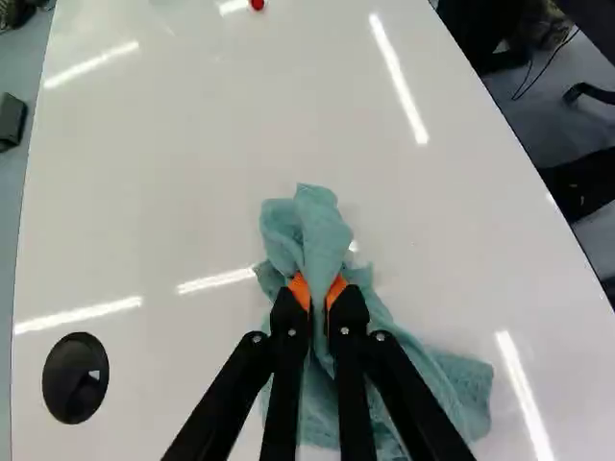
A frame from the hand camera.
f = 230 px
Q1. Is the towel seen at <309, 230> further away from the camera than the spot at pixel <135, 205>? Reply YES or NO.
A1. NO

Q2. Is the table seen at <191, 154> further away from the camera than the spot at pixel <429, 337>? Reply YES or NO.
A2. YES

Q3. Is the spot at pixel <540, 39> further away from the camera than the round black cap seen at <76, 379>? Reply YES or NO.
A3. YES

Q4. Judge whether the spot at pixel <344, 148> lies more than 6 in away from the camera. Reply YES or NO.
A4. YES

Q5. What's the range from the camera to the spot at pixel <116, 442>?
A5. 19.3 cm

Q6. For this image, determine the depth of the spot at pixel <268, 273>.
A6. 19.6 cm

